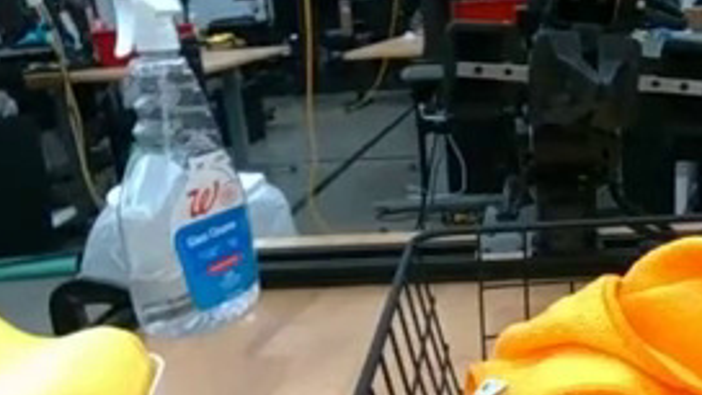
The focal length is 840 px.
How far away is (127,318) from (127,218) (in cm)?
8.9

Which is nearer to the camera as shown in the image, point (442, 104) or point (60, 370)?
point (60, 370)

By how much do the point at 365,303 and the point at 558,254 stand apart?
18.2 cm

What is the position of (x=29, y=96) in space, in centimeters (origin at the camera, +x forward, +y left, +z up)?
(509.6, 173.0, 52.7)

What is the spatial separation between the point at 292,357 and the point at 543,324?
305mm

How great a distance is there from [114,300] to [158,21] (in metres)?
0.24

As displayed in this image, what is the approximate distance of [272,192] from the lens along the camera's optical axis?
2767mm

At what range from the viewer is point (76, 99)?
17.055 feet

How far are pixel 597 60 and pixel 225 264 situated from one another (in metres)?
0.36

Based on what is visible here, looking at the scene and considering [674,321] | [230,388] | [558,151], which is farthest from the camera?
[558,151]

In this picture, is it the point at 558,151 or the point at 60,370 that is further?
the point at 558,151

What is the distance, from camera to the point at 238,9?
5.52 metres

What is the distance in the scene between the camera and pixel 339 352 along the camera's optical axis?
2.091ft

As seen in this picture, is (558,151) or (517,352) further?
(558,151)

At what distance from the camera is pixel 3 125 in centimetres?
472.2

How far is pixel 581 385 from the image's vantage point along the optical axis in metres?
0.32

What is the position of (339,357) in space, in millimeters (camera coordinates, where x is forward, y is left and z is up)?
(626, 8, -119)

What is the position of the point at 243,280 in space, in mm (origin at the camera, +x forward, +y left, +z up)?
(753, 90, -73)

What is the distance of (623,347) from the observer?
1.098 feet

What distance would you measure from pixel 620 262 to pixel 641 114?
7.55 inches

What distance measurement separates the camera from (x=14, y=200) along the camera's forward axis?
4.75m

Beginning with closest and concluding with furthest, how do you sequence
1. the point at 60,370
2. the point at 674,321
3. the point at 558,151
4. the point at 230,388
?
1. the point at 674,321
2. the point at 60,370
3. the point at 230,388
4. the point at 558,151

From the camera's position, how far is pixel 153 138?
721 millimetres
